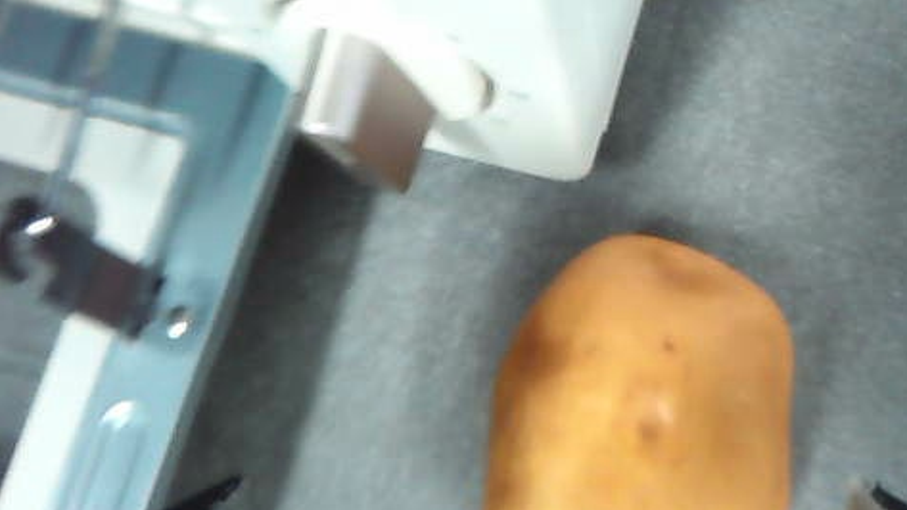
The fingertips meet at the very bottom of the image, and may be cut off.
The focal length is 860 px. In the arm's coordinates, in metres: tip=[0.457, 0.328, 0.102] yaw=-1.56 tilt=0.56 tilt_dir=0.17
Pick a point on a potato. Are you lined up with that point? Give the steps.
Potato: at (639, 457)
Where the gripper would land: (578, 497)
Gap right in the image ≈ 0.012 m
Gap up in the image ≈ 0.008 m
Image right, in the arm's axes = (cos(yaw), sin(yaw)) = (cos(-1.56), sin(-1.56)) = (0.011, -1.000)
Image up, in the arm's axes = (-sin(yaw), cos(yaw)) = (1.000, 0.011)
Move = gap right · image right + gap up · image up = 0.012 · (0.011, -1.000) + 0.008 · (1.000, 0.011) = (0.008, -0.012) m
New position = tip + move = (0.457, 0.328) + (0.008, -0.012) = (0.465, 0.316) m
Distance to move = √(0.008² + (-0.012)²) = 0.014 m
Lined up (within 0.02 m)? 0.014 < 0.02, so yes
